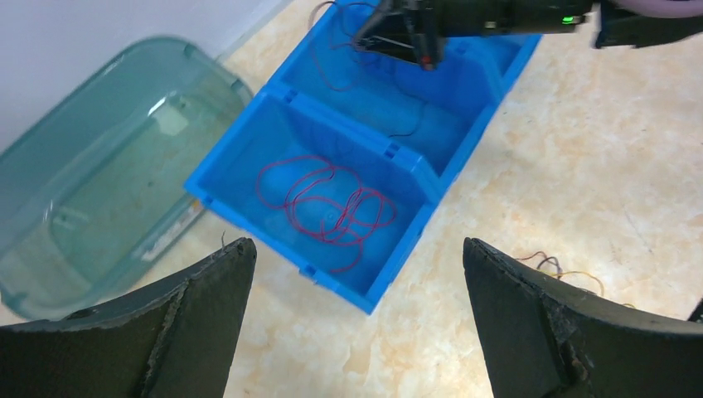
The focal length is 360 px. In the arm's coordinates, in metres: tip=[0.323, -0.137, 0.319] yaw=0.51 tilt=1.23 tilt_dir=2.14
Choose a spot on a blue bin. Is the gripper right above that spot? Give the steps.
Blue bin: pixel (350, 107)
Where the gripper would land: (394, 304)
Offset right in the image ≈ -0.055 m
Offset up in the image ≈ 0.275 m
Image right, in the arm's axes = (cos(yaw), sin(yaw)) = (cos(0.51), sin(0.51)) = (0.873, 0.488)
Image up, in the arm's axes = (-sin(yaw), cos(yaw)) = (-0.488, 0.873)
Move = offset right × image right + offset up × image up = -0.055 × (0.873, 0.488) + 0.275 × (-0.488, 0.873) = (-0.182, 0.213) m
Goal = tip + move = (0.323, -0.137) + (-0.182, 0.213) = (0.141, 0.076) m
Length of the move = √((-0.182)² + 0.213²) = 0.280 m
Lined up (within 0.02 m)? 0.280 ≥ 0.02, so no
